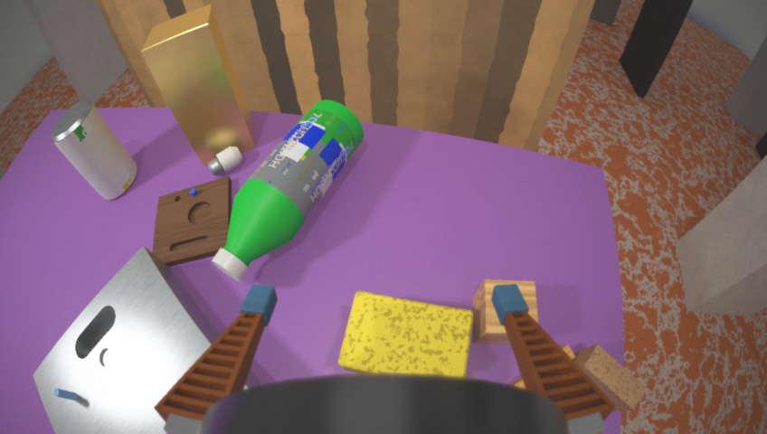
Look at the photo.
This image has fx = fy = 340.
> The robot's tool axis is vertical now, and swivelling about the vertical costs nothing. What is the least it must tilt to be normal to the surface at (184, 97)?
90 deg
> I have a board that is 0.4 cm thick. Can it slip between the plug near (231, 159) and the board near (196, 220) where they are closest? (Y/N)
Y
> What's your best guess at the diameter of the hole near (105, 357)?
1.7 cm
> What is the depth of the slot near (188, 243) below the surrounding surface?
0.5 cm
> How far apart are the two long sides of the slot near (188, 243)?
0.9 cm
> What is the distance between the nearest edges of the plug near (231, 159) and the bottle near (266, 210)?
5.8 cm
